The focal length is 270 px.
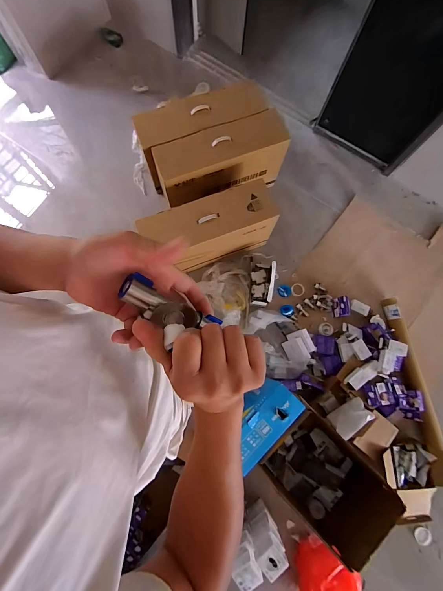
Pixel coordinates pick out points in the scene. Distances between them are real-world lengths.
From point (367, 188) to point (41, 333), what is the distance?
1899mm

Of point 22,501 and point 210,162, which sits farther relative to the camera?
point 210,162

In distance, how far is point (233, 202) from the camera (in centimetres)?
127.9

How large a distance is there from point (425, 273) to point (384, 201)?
48.1 centimetres

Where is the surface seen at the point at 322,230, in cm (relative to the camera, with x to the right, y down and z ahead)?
(59.1, -38.6, 164.7)

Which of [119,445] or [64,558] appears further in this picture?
[119,445]

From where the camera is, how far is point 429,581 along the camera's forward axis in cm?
119.7

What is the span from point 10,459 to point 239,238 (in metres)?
1.245

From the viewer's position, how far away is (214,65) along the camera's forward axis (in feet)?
6.005

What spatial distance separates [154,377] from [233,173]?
1.256 meters

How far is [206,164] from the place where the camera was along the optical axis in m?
1.283

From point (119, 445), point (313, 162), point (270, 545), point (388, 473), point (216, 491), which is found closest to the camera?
point (119, 445)

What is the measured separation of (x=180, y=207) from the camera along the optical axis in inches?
49.69

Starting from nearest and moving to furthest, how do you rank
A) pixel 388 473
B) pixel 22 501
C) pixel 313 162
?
pixel 22 501 < pixel 388 473 < pixel 313 162

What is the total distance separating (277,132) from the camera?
1326mm

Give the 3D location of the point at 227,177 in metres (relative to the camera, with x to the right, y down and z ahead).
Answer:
(0.031, -0.618, 1.447)

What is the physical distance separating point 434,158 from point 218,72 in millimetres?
1409

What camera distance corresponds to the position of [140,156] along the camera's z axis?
1662 millimetres

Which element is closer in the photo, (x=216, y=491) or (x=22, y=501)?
(x=22, y=501)

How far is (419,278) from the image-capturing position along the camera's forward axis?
5.291 feet

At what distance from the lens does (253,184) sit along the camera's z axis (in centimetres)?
129.8

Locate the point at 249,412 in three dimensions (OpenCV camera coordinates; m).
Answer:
(0.101, 0.427, 1.000)

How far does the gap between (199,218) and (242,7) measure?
145.9 cm
